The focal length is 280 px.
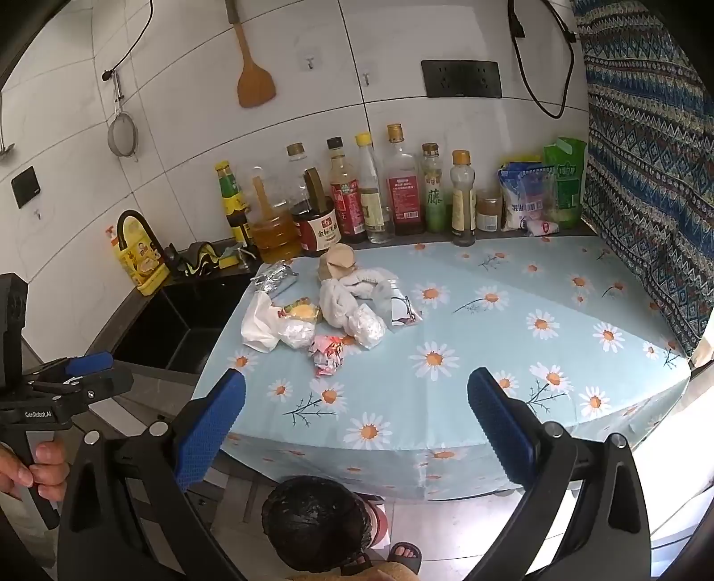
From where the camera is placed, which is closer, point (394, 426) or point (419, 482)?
point (394, 426)

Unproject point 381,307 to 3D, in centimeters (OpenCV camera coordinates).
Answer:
(4.5, 1.7, 44.5)

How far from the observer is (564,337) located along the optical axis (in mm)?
321

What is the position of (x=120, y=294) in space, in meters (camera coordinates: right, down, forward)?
(-0.738, -0.006, 0.636)

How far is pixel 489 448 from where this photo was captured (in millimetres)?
262

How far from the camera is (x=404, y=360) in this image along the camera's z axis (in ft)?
1.206

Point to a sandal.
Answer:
(406, 564)

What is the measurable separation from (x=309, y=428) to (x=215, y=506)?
3.654 feet

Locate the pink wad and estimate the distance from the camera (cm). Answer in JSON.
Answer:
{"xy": [328, 353], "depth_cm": 36.0}

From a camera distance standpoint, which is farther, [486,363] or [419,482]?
[419,482]

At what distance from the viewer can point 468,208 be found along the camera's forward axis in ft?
1.612

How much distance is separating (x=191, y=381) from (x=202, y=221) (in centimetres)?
52.0

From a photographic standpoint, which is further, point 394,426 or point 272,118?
point 272,118

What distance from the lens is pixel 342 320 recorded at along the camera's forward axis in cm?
40.3

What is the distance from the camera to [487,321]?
384 millimetres

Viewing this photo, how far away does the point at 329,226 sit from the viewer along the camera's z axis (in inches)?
23.24

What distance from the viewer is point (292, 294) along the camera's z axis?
0.538m

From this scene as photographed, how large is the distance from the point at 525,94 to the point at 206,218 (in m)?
0.909

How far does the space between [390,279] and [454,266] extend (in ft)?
0.456
